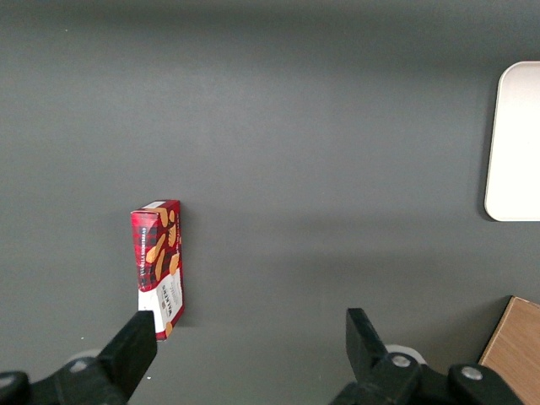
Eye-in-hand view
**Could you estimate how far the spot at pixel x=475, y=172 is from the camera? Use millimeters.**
Depth: 544mm.

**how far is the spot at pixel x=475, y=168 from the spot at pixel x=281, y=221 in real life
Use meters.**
0.336m

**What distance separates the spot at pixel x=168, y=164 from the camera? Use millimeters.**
It's about 533mm away.

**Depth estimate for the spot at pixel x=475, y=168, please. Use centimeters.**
54.3cm from the camera.

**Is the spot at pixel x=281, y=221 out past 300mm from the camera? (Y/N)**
Y

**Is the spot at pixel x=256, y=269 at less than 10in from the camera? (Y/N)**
N

